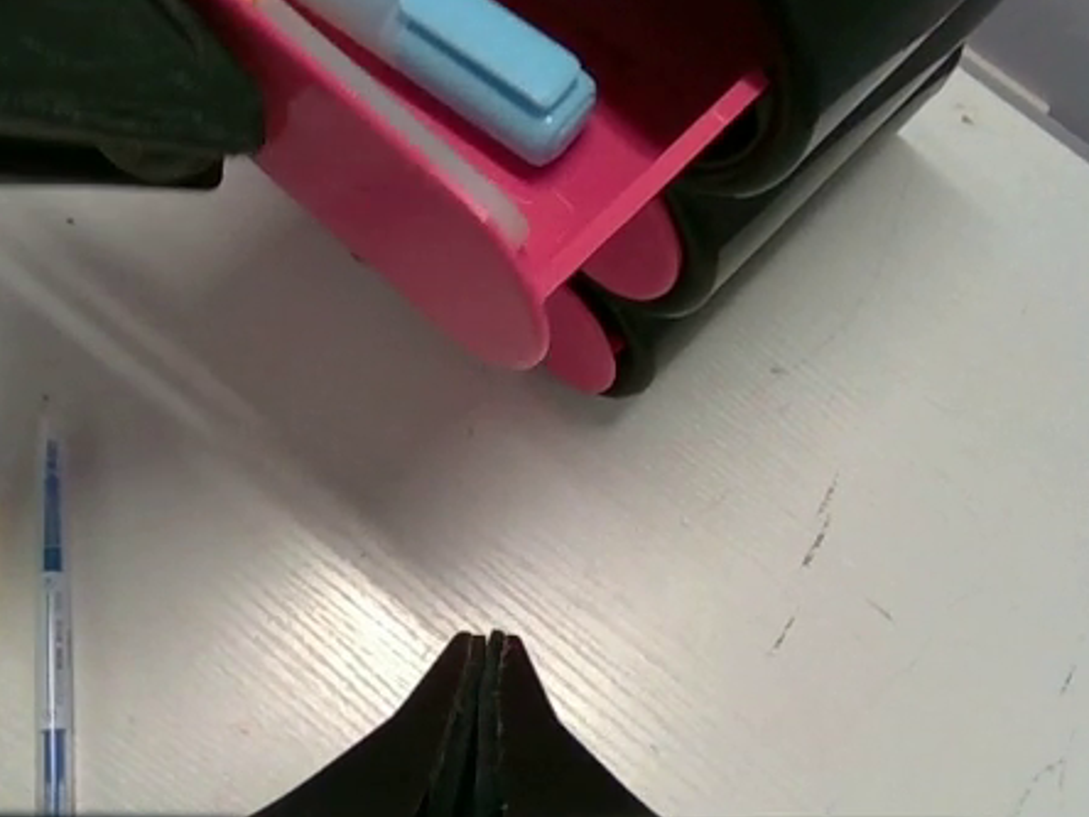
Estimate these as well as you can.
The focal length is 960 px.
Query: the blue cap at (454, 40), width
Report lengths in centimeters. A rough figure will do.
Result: Close to 2 centimeters.
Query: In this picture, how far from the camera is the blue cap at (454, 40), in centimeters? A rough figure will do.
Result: Roughly 20 centimeters from the viewpoint.
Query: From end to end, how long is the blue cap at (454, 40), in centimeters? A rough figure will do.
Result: Approximately 5 centimeters.
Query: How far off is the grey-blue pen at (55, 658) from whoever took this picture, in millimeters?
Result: Depth: 292 millimeters.
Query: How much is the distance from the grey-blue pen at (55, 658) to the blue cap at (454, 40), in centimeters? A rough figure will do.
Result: Looks like 21 centimeters.
